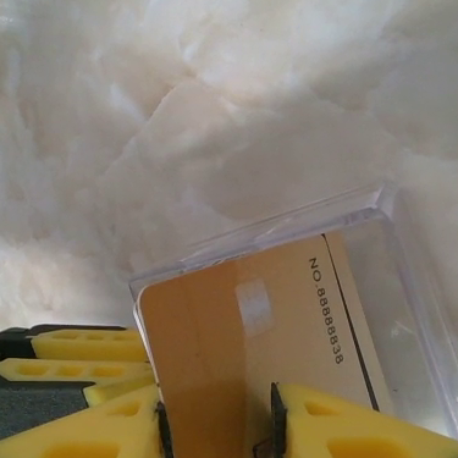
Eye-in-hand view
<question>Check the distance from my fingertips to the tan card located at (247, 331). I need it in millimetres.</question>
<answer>The gap is 15 mm.</answer>
